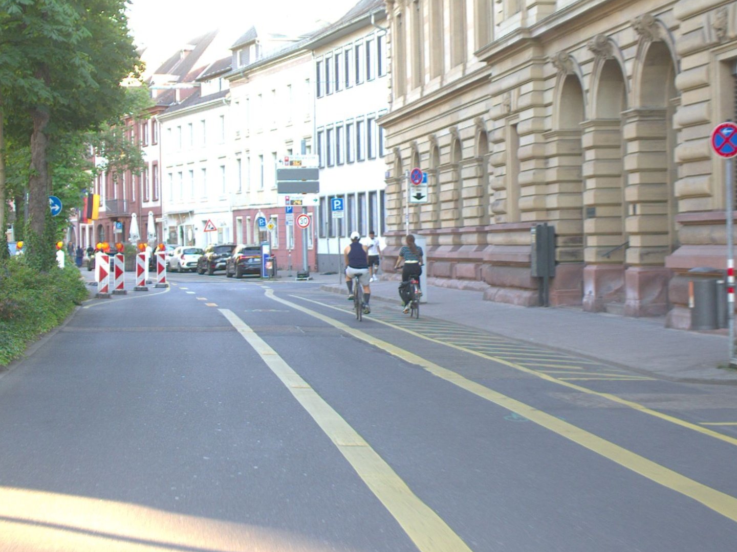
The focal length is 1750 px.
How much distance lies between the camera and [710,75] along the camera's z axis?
26.2 meters

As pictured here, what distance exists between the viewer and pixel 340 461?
38.9 feet

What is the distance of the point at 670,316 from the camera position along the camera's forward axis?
1173 inches

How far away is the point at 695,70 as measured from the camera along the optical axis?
91.2 ft

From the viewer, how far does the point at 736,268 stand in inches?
985

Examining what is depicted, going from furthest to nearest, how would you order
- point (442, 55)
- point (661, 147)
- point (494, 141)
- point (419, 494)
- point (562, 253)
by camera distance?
1. point (442, 55)
2. point (494, 141)
3. point (562, 253)
4. point (661, 147)
5. point (419, 494)

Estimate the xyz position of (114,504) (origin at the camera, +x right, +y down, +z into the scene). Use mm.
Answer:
(-1457, 1302, 10029)

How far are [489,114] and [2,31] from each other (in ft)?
76.7

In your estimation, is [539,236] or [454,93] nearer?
[539,236]

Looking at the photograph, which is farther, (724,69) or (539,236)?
(539,236)

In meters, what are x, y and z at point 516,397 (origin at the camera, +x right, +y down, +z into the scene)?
(1.42, 1.17, 16.89)

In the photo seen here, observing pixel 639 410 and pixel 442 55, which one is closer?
pixel 639 410

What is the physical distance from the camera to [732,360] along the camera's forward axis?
21005 mm

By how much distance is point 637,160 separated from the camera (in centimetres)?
3300

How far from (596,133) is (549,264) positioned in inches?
115

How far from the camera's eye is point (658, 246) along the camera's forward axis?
3023cm

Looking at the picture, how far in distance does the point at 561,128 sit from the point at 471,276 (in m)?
13.2

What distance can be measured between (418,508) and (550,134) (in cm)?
2745

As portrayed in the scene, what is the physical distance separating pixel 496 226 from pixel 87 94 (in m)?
14.4

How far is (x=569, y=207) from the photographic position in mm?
36193

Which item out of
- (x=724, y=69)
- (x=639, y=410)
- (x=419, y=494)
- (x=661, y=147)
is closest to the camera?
(x=419, y=494)

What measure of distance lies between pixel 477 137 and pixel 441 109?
470 cm

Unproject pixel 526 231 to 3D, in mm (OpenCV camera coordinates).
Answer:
(3497, -987, 38814)
